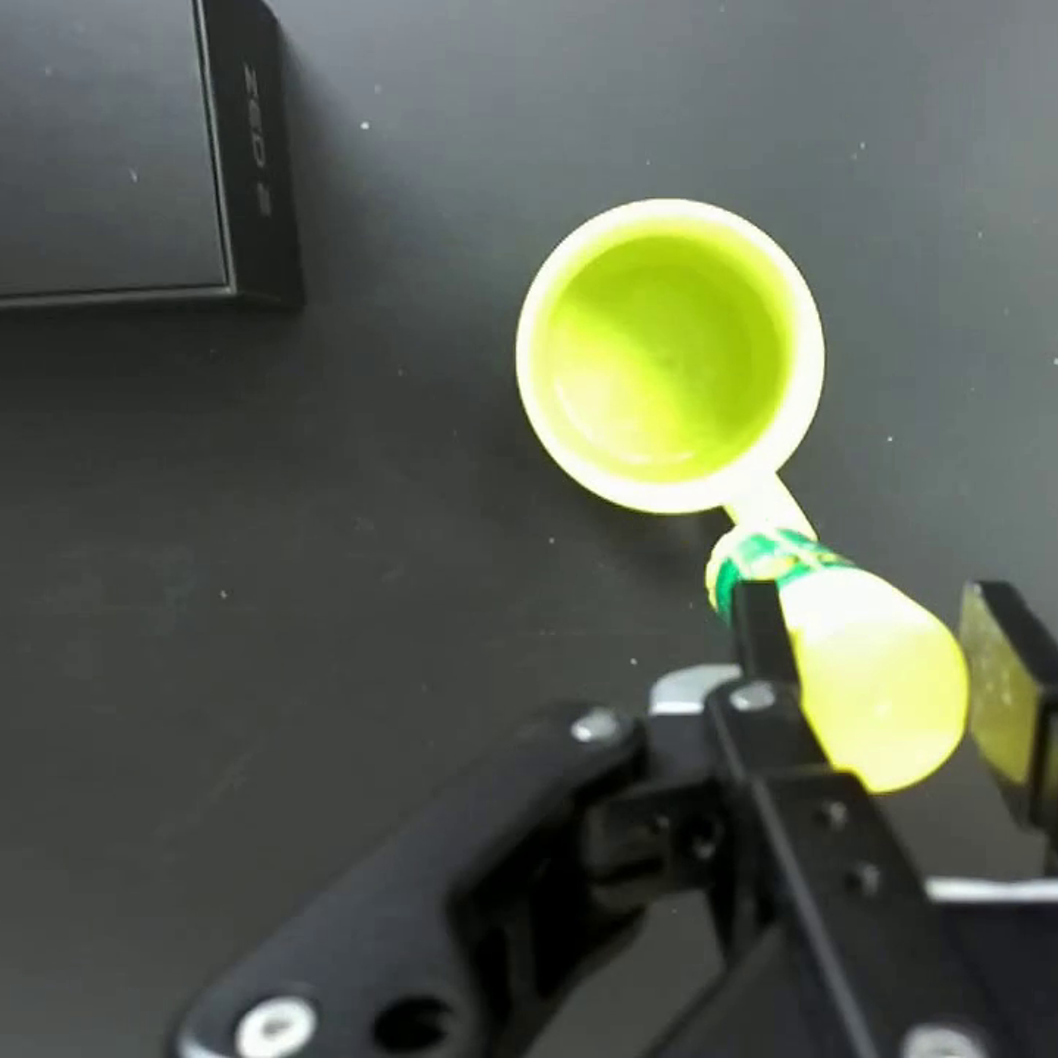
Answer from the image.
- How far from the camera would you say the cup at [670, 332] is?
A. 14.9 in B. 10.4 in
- A
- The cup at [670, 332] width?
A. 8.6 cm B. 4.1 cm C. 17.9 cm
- A
